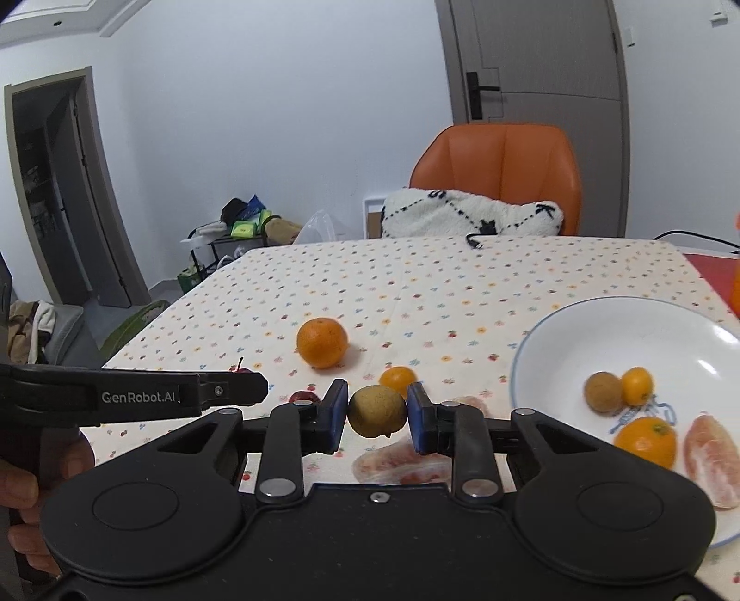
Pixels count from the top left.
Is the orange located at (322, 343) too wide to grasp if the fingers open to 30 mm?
Yes
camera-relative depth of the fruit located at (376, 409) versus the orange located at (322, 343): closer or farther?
Closer
